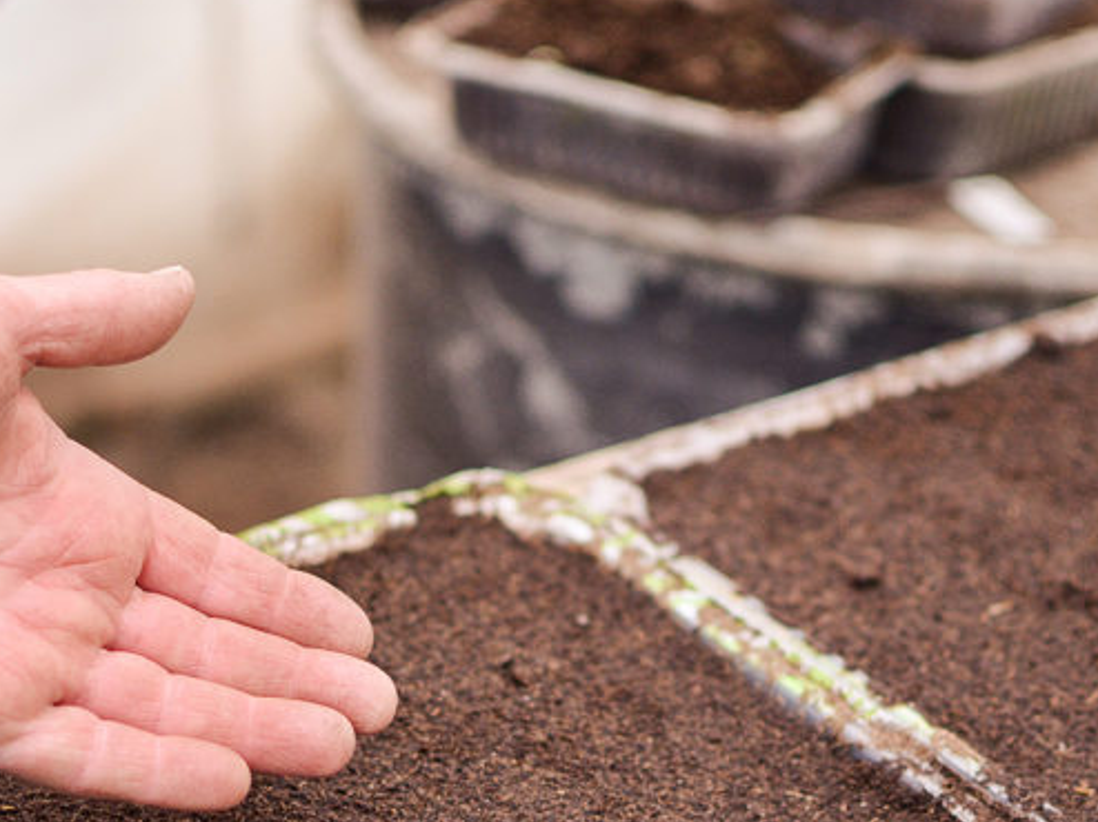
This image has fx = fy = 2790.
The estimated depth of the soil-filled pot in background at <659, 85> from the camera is 109.9 centimetres.
